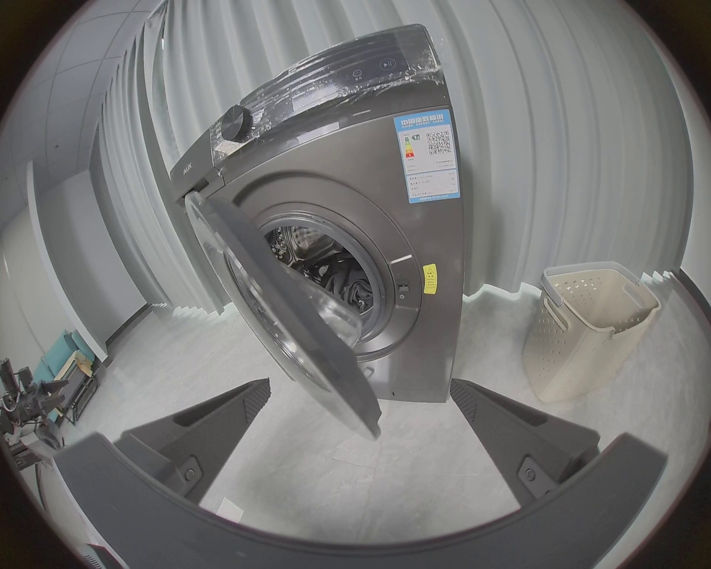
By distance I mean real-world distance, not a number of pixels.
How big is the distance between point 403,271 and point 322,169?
199mm

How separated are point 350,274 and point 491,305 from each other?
2.439 ft

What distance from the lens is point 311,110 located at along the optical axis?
0.194 metres

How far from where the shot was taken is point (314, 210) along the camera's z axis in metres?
0.293

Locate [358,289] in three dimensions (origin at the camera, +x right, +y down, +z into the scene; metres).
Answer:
(0.007, 0.011, 0.496)

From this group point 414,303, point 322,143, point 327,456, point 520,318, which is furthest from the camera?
point 520,318

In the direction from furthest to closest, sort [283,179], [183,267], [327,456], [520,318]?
[183,267] > [520,318] > [327,456] > [283,179]

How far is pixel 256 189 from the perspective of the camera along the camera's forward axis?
29.1cm

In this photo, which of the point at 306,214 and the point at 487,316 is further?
the point at 487,316

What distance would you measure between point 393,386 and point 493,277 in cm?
72.6

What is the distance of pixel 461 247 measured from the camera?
252 millimetres

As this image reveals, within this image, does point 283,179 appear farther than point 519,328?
No

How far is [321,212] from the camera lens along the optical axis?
0.961ft

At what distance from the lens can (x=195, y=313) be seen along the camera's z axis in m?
1.706

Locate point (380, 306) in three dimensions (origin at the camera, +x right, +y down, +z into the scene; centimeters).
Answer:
(4.7, 4.0, 36.0)

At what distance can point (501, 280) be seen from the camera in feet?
2.670

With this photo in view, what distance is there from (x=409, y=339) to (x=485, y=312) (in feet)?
2.111

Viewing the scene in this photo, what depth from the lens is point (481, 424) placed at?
66 mm

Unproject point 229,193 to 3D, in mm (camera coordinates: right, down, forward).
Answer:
(-238, -173, 305)

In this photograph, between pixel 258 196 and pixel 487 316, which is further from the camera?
pixel 487 316

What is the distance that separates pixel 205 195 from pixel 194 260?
3.656ft

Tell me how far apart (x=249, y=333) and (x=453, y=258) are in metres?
1.271

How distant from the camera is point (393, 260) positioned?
0.305m
